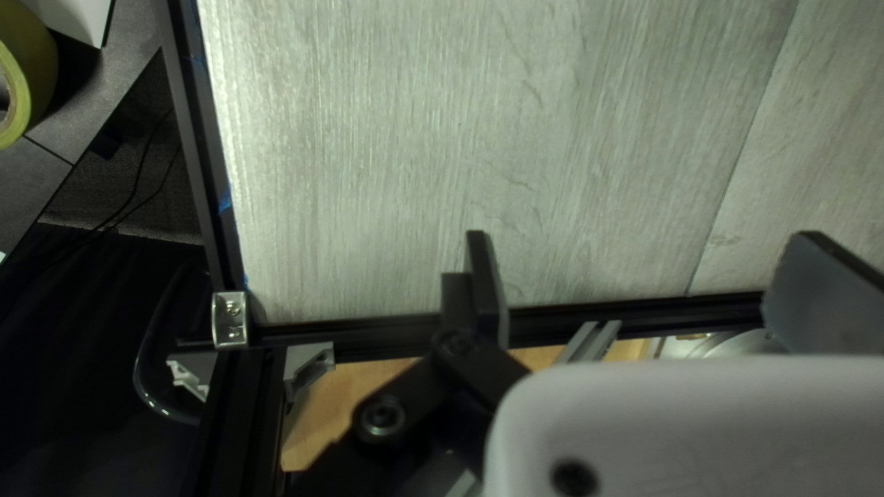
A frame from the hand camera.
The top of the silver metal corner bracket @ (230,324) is 0.017 meters above the table.
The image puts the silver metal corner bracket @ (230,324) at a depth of 0.304 meters.
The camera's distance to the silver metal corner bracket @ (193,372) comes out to 0.292 meters.
